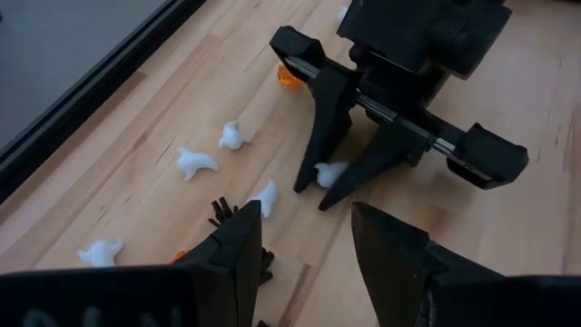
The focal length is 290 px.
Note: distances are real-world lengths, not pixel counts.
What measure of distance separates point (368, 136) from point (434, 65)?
0.096 metres

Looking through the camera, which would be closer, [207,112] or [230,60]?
[207,112]

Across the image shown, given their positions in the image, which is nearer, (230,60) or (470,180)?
(470,180)

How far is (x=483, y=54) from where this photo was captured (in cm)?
14.0

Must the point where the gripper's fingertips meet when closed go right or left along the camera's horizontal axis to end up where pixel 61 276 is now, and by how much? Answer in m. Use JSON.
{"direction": "left", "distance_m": 0.038}

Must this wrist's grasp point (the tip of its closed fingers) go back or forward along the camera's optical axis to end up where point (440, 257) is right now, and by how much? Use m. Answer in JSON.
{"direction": "back", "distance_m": 0.042}

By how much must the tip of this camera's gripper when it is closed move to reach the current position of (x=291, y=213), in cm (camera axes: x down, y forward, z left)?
(1.5, 10.4, 1.1)

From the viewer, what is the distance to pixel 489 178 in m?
0.174

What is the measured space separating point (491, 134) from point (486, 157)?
0.047 feet

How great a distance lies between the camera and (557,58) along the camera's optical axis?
0.877 feet

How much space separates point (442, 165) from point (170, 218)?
0.688 ft

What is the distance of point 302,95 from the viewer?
267 mm

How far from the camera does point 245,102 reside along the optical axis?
0.269 metres

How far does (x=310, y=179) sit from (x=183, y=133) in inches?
4.81

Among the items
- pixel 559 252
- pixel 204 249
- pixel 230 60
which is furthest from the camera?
pixel 230 60

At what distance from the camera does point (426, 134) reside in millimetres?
183

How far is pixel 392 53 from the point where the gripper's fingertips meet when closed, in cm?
9.8

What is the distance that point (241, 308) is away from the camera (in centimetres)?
7.0

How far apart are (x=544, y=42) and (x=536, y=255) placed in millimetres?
215

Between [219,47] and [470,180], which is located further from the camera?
[219,47]

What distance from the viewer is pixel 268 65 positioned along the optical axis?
0.290 m

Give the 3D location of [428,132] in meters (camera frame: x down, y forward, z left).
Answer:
(-0.022, 0.185, -0.086)

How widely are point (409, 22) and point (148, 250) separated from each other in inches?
8.55

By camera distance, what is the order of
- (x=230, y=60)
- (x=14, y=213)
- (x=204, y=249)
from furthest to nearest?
(x=230, y=60)
(x=14, y=213)
(x=204, y=249)

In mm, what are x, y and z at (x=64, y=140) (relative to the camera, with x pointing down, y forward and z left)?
(-23, 262, 205)

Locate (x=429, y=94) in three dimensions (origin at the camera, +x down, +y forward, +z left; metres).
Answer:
(-0.047, 0.191, -0.090)

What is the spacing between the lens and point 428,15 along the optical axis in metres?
0.143
